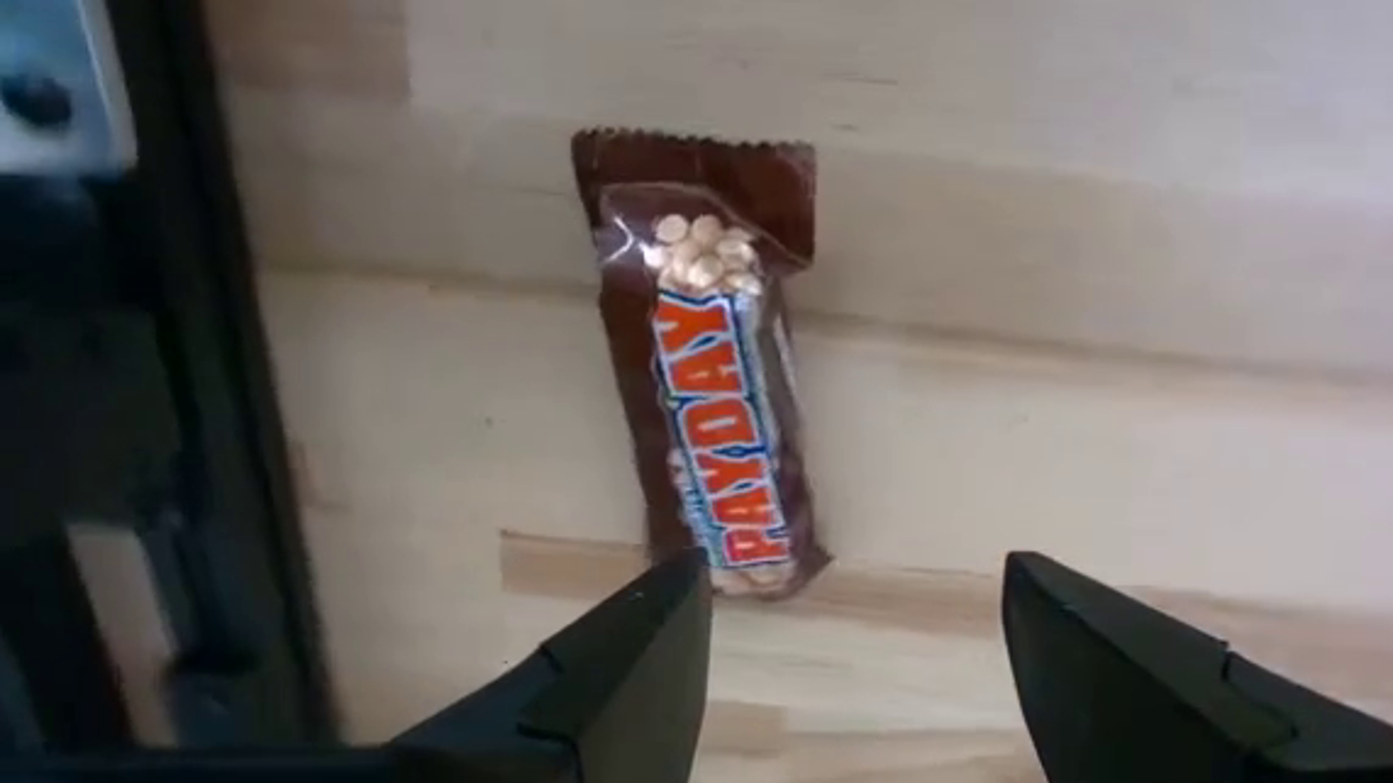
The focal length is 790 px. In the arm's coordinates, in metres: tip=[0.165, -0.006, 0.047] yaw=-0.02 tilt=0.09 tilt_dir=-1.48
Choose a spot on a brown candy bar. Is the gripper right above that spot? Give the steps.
Brown candy bar: at (713, 367)
Going straight down, the gripper lands at: (834, 411)
Offset right in the picture ≈ -0.022 m
Offset up in the picture ≈ 0.019 m
Picture right, in the arm's axes = (cos(yaw), sin(yaw)) = (cos(-0.02), sin(-0.02)) = (1.000, -0.020)
Picture up, in the arm's axes = (-sin(yaw), cos(yaw)) = (0.020, 1.000)
Move = offset right * picture right + offset up * picture up = -0.022 * (1.000, -0.020) + 0.019 * (0.020, 1.000) = (-0.022, 0.019) m
New position = tip + move = (0.165, -0.006) + (-0.022, 0.019) = (0.143, 0.013) m
Distance to move = sqrt((-0.022)^2 + 0.019^2) = 0.029 m
Lined up (within 0.02 m)? 0.029 >= 0.02, so no
